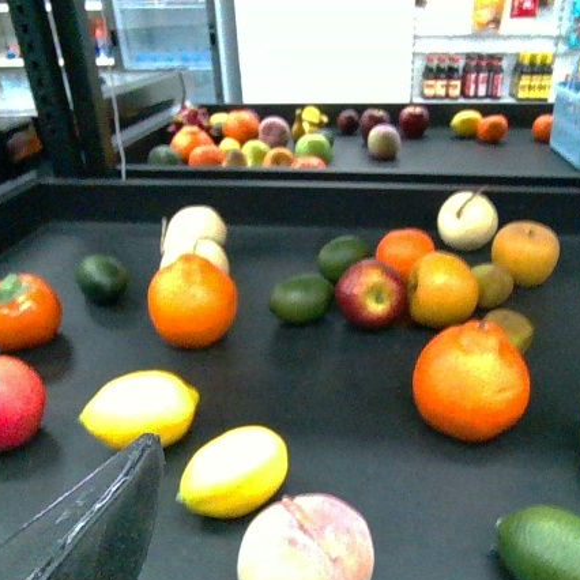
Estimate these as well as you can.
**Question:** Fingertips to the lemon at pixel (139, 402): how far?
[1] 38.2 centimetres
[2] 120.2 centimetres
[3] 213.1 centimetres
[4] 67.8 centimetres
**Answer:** 1

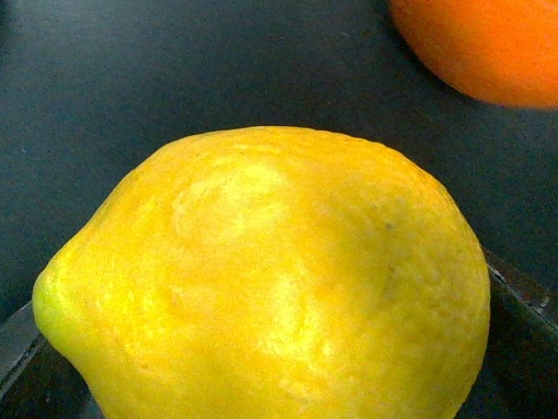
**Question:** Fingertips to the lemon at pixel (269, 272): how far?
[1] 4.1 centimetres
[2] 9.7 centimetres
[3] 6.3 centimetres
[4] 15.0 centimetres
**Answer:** 1

